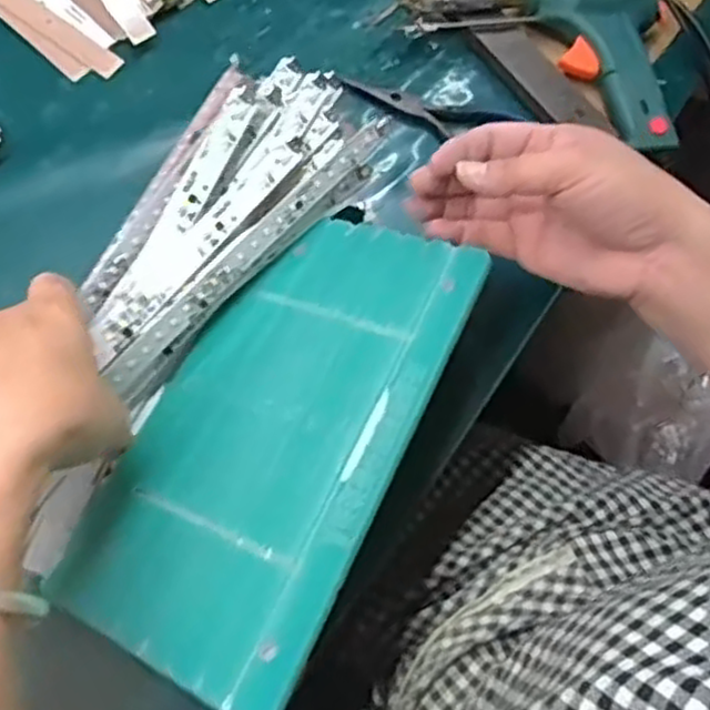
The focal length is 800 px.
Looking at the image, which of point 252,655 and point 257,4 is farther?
point 257,4

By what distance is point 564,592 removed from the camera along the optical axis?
478mm

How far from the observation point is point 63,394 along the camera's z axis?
0.346m

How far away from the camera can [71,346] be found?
36.1 cm

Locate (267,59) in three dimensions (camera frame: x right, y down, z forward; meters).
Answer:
(-0.061, -0.207, 0.535)

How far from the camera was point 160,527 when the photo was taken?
0.401 meters

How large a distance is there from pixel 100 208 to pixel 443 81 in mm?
251

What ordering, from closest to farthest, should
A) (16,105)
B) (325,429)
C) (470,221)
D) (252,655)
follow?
(252,655)
(325,429)
(470,221)
(16,105)

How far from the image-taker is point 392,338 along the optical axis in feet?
1.332

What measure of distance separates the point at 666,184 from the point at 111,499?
31.2 centimetres

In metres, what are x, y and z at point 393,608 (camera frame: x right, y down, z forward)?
(0.023, 0.150, 0.517)

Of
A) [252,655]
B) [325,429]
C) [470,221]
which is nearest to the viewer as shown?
[252,655]

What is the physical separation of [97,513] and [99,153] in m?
0.223

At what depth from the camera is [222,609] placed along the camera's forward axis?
37.0 cm

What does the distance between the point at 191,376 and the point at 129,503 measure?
71mm

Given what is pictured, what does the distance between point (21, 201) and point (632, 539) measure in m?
0.419

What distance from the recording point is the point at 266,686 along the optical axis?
0.349 m

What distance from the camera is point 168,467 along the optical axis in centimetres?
41.9

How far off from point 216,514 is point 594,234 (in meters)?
0.225

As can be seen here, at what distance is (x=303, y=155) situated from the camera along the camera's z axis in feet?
1.513

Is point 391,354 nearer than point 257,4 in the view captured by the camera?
Yes

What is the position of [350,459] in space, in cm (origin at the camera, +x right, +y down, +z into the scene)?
(-0.2, 4.6, 38.3)

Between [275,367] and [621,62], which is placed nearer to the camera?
[275,367]
